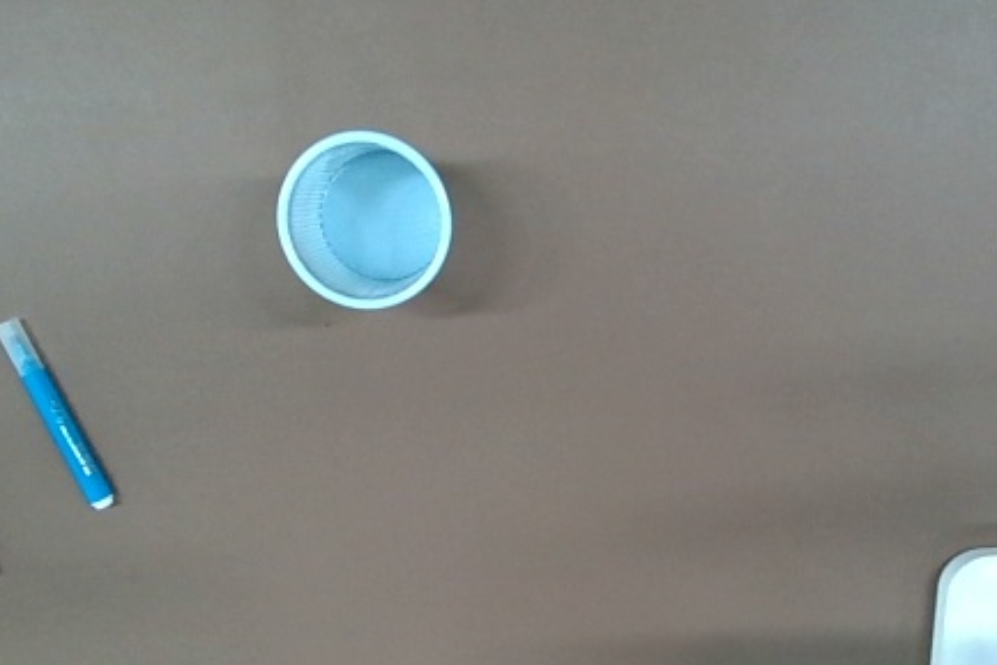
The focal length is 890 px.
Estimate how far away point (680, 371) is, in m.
0.590
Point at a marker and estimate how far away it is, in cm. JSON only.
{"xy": [56, 417], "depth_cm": 57.6}
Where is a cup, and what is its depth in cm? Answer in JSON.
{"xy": [367, 219], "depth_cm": 55.0}
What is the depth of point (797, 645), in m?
0.652
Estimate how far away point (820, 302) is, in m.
0.580
